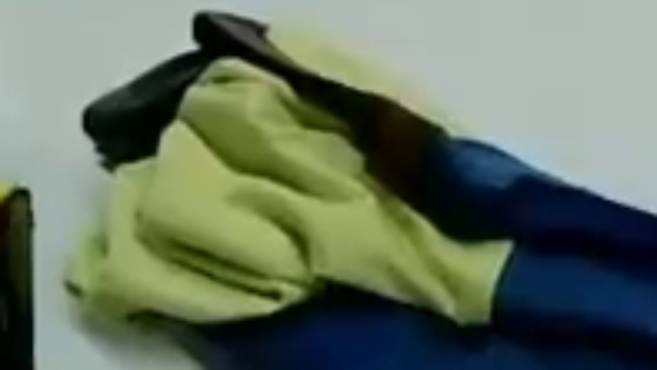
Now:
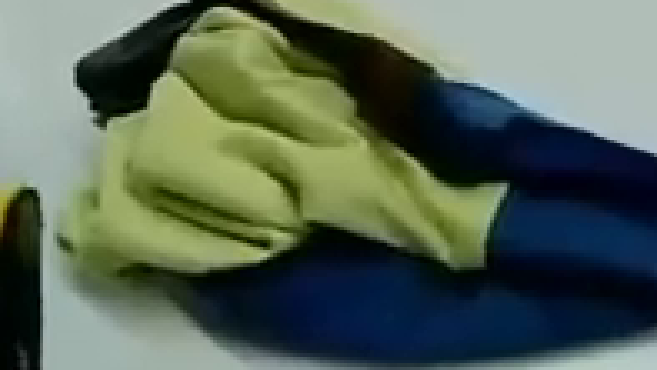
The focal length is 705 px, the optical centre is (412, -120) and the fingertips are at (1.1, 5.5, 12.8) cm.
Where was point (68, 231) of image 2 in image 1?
[76, 276]
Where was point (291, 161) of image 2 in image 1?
[301, 215]
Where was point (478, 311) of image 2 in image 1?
[483, 365]
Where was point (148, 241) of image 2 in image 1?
[158, 290]
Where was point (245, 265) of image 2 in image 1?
[255, 315]
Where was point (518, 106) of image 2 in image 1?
[525, 165]
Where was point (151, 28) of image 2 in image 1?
[160, 75]
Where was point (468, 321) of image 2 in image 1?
out of view
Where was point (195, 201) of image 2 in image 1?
[205, 253]
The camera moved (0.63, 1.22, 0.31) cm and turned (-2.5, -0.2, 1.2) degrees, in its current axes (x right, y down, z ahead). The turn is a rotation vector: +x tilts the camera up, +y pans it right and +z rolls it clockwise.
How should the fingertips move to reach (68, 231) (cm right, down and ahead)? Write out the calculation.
Same point in image 1: (76, 276)
Lens distortion: too large to triangulate
Estimated depth ~ 23.8 cm
Right of the camera ~ -14.1 cm
Down from the camera ~ 14.4 cm
From the fingertips = (right, down, depth) - fingertips = (-14.1, 14.4, 23.8) - (1.1, 5.5, 12.8) = (-15.2, 8.9, 11.0) cm
Would the fingertips close on that exact spot? no
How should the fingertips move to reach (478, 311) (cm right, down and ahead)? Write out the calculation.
Same point in image 1: (483, 365)
Lens distortion: too large to triangulate
Estimated depth ~ 19.5 cm
Right of the camera ~ 2.1 cm
Down from the camera ~ 13.8 cm
From the fingertips = (right, down, depth) - fingertips = (2.1, 13.8, 19.5) - (1.1, 5.5, 12.8) = (1.0, 8.3, 6.7) cm
Would the fingertips close on that exact spot? no
